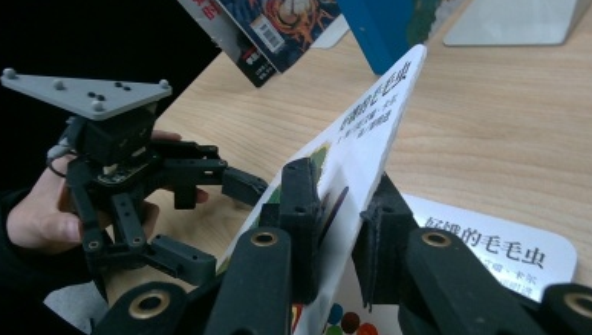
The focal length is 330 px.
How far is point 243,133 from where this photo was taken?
360 mm

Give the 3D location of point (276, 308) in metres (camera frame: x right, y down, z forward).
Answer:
(-0.003, 0.022, 0.051)

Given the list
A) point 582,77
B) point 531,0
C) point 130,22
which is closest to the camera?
point 582,77

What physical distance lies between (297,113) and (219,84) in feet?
0.719

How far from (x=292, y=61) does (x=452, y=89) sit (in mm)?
216

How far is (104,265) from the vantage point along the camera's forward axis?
7.58 inches

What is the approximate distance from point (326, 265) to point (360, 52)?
0.287m

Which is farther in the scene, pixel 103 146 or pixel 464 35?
pixel 464 35

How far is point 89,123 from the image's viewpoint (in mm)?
201

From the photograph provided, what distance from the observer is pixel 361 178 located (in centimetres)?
8.8

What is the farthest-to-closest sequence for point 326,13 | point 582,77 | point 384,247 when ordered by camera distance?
point 326,13, point 582,77, point 384,247

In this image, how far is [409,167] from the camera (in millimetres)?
209

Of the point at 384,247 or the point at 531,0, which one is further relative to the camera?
the point at 531,0

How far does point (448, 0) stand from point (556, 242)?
0.225m

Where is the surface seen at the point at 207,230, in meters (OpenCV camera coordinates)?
(-0.077, 0.054, 0.290)

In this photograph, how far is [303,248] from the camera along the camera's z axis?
7.7cm

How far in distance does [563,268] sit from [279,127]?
246mm

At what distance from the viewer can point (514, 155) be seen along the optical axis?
6.87 inches

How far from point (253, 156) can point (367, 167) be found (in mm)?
240

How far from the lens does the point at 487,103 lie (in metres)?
0.205

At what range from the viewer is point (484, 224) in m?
0.155

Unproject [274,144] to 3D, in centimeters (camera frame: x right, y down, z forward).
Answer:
(-2.0, -2.2, 31.4)
